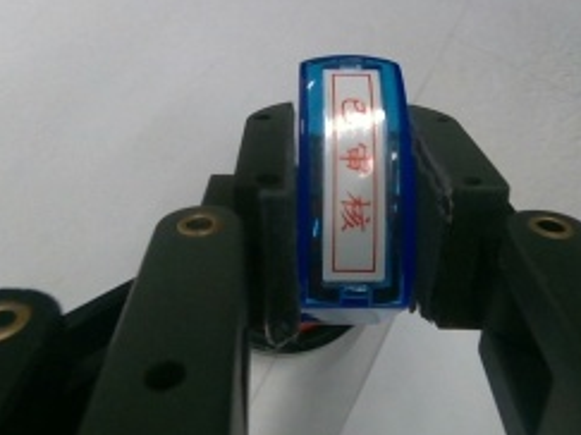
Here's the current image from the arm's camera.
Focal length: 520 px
depth reading for the blue stamp at 355,192 (inches) = 3.9
point 543,111 z distance from camera (inches) = 9.3
distance camera to point 543,29 (inches) = 10.1
point 20,22 minus point 395,374 depth (inches) = 1.9
measured depth of point 120,142 (inches) = 8.4
closer one (point 395,211, point 579,397) = point 579,397
